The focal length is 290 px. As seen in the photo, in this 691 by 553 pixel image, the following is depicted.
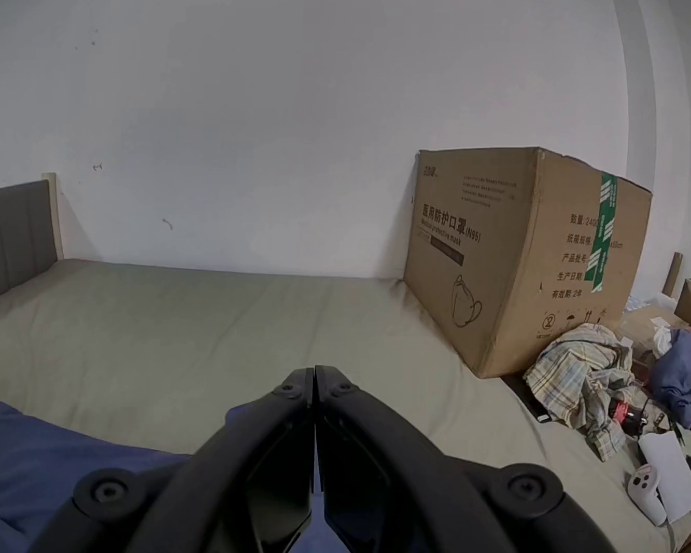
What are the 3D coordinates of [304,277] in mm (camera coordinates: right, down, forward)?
(-148, 6, 1061)

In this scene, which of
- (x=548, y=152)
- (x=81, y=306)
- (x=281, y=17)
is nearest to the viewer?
(x=548, y=152)

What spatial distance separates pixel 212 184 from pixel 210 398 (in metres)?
0.756

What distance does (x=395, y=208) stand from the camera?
1.065 meters

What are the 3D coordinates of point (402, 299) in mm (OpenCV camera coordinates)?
(189, 79, 976)

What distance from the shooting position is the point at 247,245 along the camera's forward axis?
1037 mm

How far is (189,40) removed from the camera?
720mm

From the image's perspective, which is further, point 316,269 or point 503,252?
point 316,269

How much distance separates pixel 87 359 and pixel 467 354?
0.866 metres

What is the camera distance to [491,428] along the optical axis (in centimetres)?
46.6

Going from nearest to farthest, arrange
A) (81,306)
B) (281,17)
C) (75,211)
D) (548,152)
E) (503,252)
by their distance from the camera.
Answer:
(548,152), (503,252), (81,306), (281,17), (75,211)

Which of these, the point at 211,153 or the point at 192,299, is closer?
the point at 192,299

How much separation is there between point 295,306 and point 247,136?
0.599 m

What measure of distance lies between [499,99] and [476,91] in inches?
4.61

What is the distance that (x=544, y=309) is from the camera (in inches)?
22.06

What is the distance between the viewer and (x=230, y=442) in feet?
0.208

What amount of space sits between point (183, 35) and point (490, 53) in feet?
3.930

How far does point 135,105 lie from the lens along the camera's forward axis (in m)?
0.773

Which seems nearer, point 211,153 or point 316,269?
point 211,153

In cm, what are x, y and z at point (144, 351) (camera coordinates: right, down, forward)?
(-43.4, 17.9, 53.8)

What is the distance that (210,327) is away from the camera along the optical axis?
2.241ft

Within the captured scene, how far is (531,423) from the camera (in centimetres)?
46.7

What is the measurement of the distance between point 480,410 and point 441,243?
1.619ft
